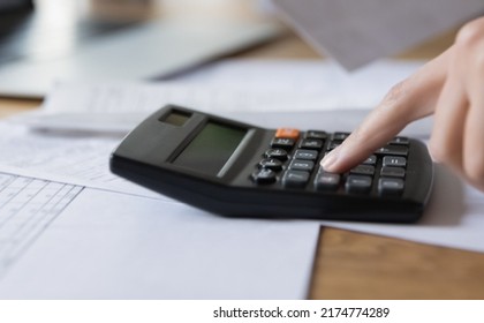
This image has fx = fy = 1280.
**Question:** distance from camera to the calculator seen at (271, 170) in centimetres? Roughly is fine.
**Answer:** 63

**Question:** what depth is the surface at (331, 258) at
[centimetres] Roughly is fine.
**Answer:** 57

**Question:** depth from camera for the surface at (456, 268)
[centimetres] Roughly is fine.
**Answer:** 56

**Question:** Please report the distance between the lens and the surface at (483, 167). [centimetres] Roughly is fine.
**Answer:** 57

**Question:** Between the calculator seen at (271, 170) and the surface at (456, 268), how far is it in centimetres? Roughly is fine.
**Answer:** 12

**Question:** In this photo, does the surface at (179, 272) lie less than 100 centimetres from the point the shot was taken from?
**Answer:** yes

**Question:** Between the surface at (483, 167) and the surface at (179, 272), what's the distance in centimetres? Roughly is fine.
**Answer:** 14

